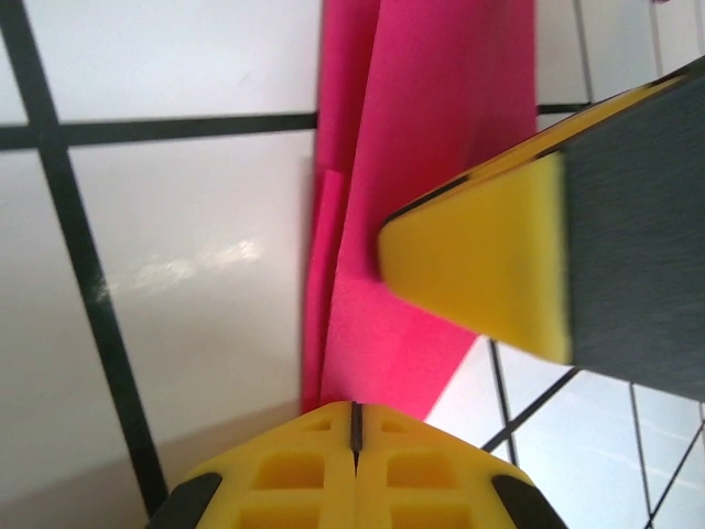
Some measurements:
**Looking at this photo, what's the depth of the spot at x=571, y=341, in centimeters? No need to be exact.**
Roughly 7 cm.

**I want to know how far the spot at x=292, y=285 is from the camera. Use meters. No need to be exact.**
Roughly 0.09 m.

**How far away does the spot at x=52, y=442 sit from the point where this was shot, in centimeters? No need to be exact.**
Roughly 6 cm.

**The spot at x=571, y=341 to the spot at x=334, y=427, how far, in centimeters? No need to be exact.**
Roughly 4 cm.

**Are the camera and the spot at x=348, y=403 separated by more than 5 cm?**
Yes.

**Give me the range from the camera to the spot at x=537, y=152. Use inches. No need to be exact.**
Roughly 3 in.

